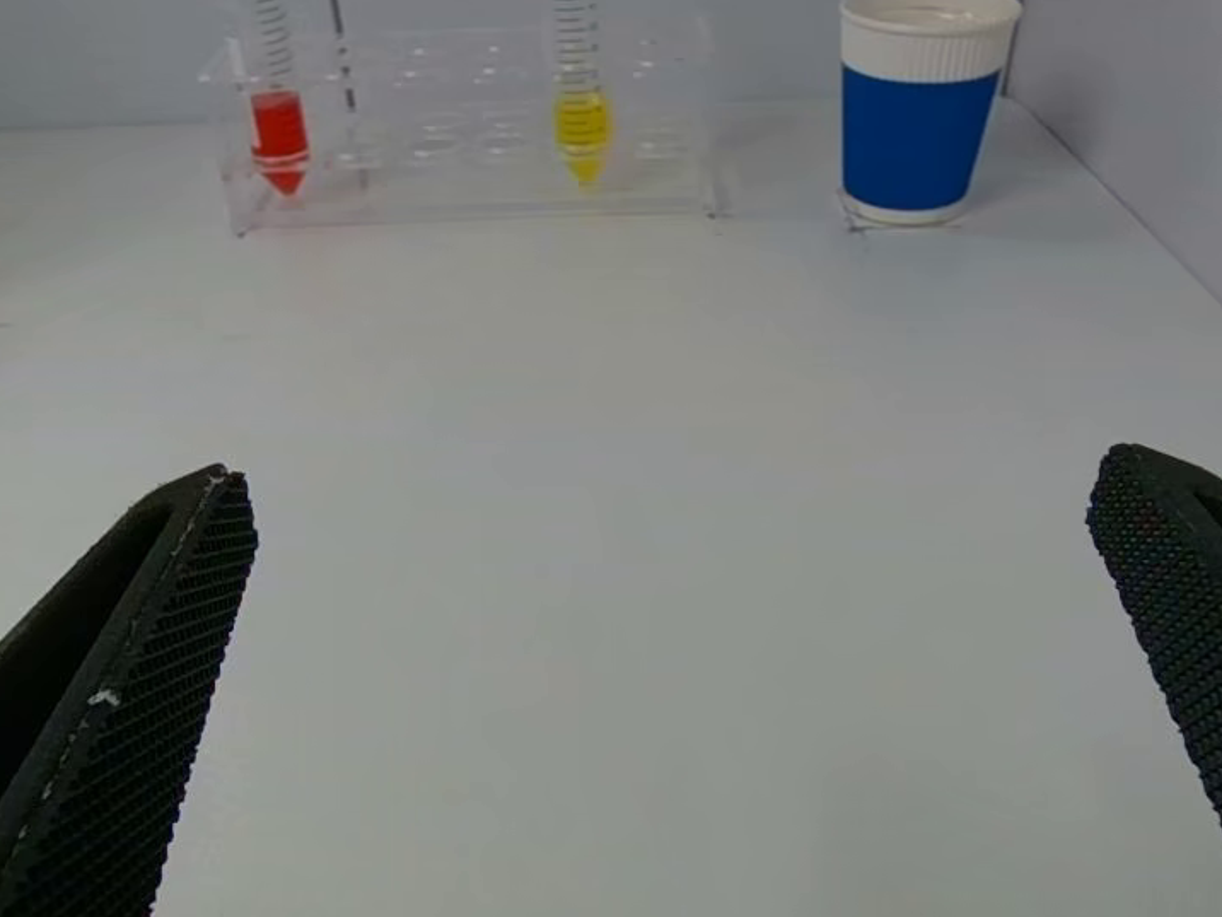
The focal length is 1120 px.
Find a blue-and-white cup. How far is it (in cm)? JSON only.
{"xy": [924, 29], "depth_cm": 45.7}
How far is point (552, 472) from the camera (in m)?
0.38
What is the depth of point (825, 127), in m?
0.63
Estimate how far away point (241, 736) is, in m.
0.29
